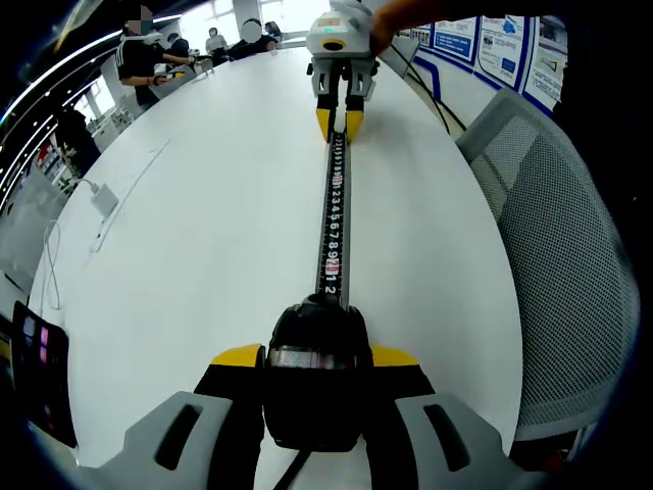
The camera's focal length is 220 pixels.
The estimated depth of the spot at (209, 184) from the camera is 0.257 m.
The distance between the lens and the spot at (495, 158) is 0.221 m.
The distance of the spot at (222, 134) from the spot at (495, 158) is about 0.462 m.
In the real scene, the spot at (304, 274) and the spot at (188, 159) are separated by 0.300 m, point to point.
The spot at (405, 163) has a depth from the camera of 0.258 m.
